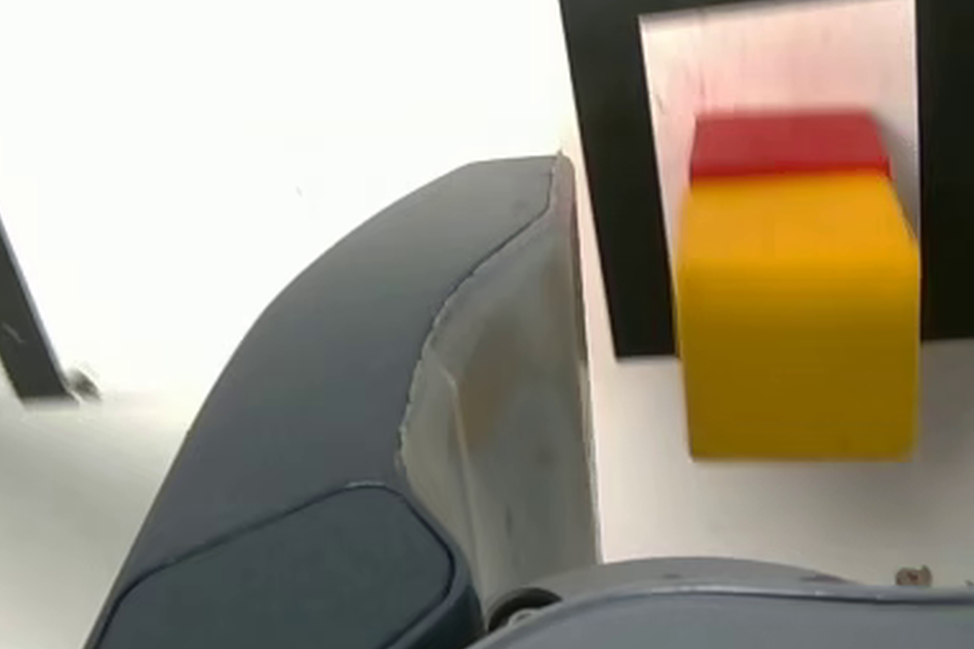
For my lab report, what is the width of the yellow cube?
Options: 90 millimetres | 42 millimetres
Answer: 42 millimetres
Give the depth of the yellow cube relative to the camera.
Options: 345 millimetres | 176 millimetres
Answer: 176 millimetres
